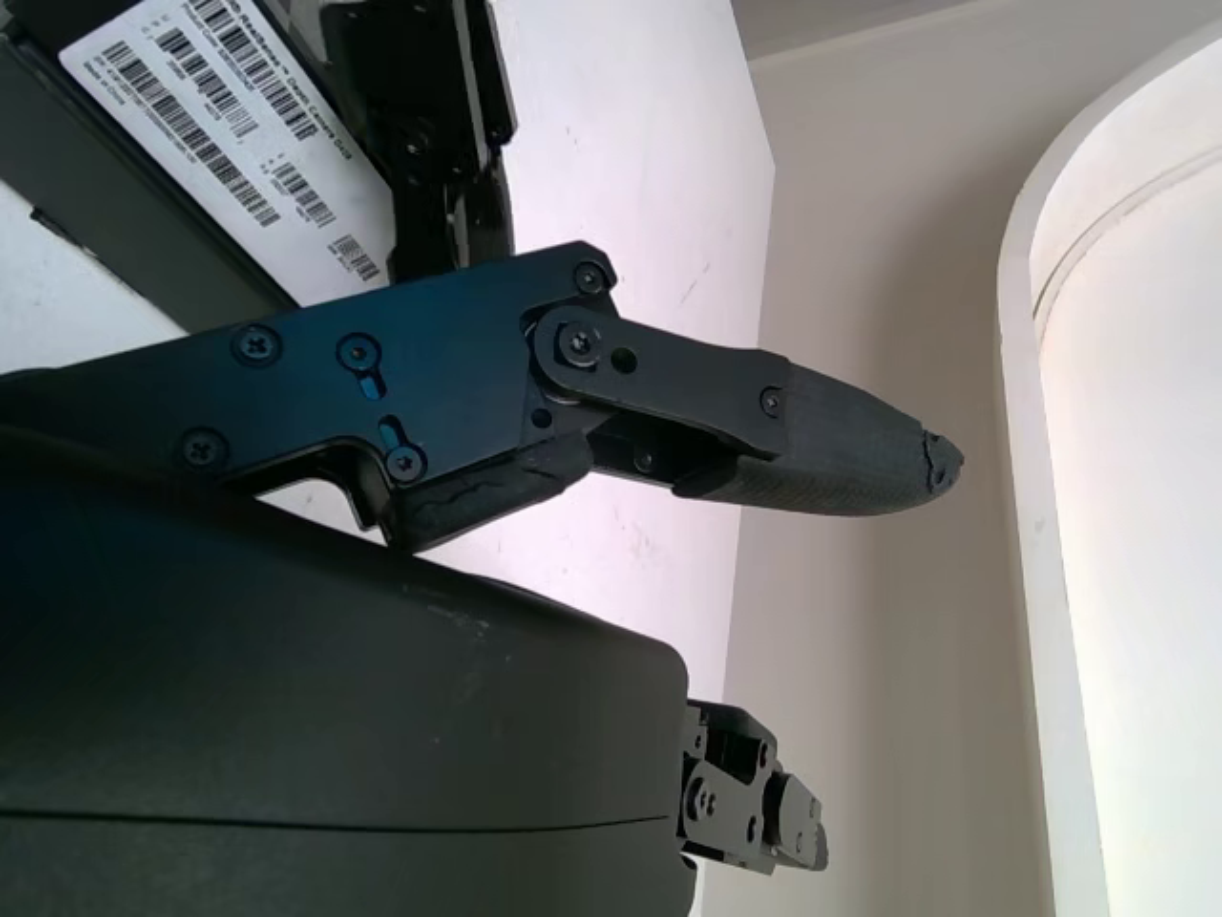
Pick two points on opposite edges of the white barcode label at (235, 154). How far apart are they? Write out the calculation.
Real size: about 3.7 cm
Edges: (191, 197), (312, 81)
Size in pixels = sqrt((312 - 191)^2 + (197 - 81)^2) = 168 px
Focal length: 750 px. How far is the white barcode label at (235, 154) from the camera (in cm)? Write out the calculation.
Depth = focal length * real size / size in pixels = 750 * 3.7 / 168 = 16.5 cm
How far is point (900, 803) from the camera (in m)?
0.571
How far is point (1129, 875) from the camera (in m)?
0.524
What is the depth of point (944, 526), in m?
0.652
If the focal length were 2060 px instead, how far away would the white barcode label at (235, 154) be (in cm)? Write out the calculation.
Depth = focal length * real size / size in pixels = 2060 * 3.7 / 168 = 45.4 cm
